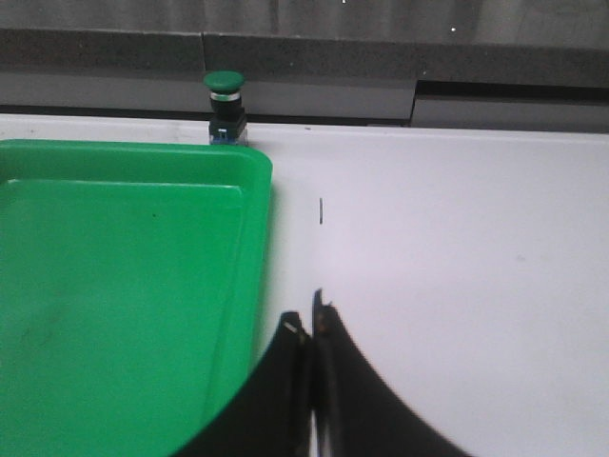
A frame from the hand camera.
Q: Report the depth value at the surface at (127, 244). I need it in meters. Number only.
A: 0.352
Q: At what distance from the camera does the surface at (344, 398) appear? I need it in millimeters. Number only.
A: 75
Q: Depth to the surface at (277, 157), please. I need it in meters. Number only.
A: 0.472
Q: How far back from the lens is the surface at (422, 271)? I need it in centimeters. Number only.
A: 34.1
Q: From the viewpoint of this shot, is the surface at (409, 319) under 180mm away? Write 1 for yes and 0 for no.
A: 0
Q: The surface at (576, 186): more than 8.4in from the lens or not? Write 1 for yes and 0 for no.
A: 1
